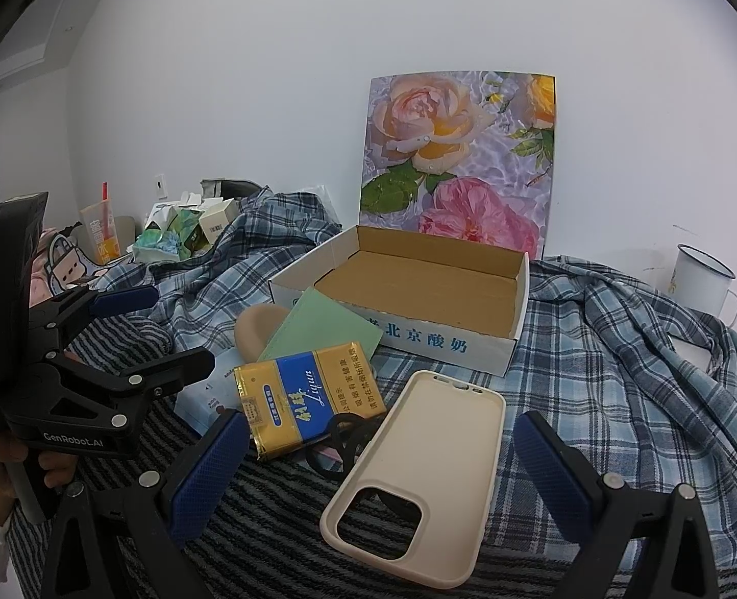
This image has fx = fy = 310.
Q: From the viewpoint of this shot, is the spot at (278, 104) under 80 cm away? Yes or no?
A: Yes.
Q: From the viewpoint of this shot, is the spot at (431, 363) under 50 cm away? Yes or no?
A: Yes.
Q: From the viewpoint of this shot, is the spot at (374, 131) under 84 cm away? Yes or no?
A: Yes.
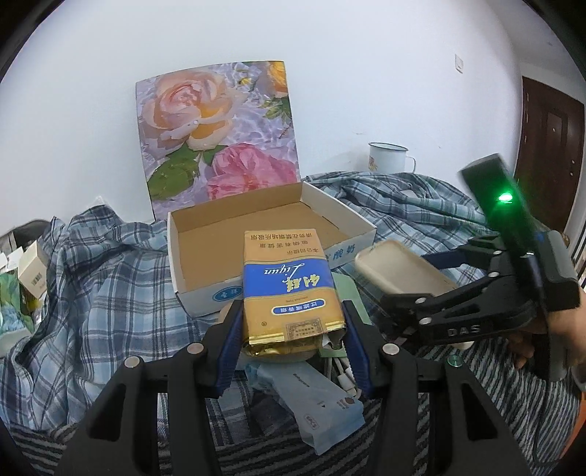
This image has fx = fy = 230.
Q: From the viewpoint of this shot, is the spot at (307, 78) under 80 cm away? Yes or no?
A: Yes.
Q: From the viewpoint of this shot, is the spot at (116, 228) under 20 cm away? Yes or no?
A: No.
Q: From the viewpoint of this shot, is the spot at (302, 403) under 20 cm away? Yes or no?
A: Yes.
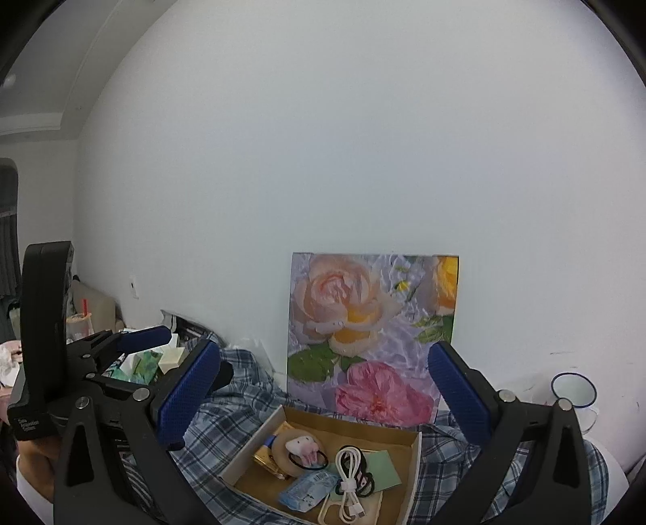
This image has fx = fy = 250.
Q: From the viewpoint of this shot, is the spot at (163, 351) under 30 cm away? Yes or no?
A: No.
Q: From the viewpoint of this shot, is the spot at (339, 315) under 20 cm away? Yes or no?
A: No.
Q: From the viewpoint of this shot, is the spot at (424, 467) under 14 cm away? Yes or no?
A: No.
